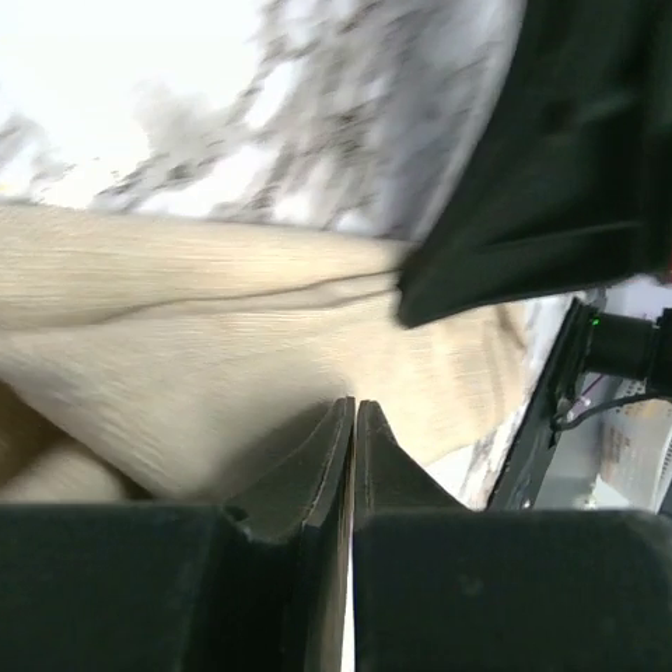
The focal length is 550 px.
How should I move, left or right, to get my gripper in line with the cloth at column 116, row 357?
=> left
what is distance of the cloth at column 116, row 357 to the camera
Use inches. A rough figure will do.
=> about 4 inches
